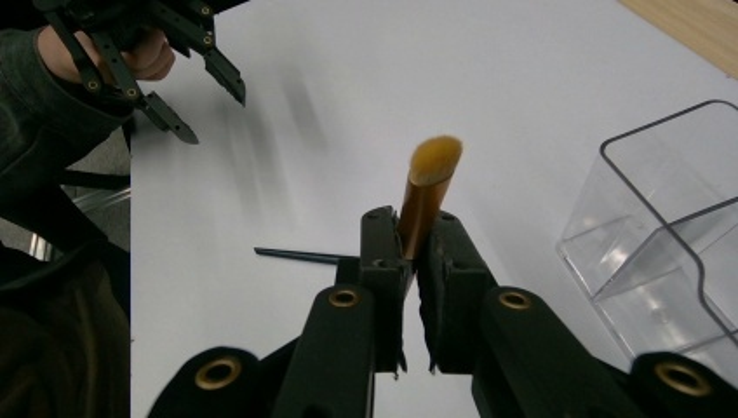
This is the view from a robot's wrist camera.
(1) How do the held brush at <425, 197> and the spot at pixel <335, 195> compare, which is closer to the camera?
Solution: the held brush at <425, 197>
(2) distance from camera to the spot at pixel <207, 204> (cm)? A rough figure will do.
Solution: 34 cm
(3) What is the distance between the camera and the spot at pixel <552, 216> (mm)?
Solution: 260 mm
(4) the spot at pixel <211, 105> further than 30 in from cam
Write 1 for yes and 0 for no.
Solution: 0
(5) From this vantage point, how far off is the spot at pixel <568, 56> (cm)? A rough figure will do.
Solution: 33 cm
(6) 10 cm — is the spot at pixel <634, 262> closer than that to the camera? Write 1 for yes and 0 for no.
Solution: 0
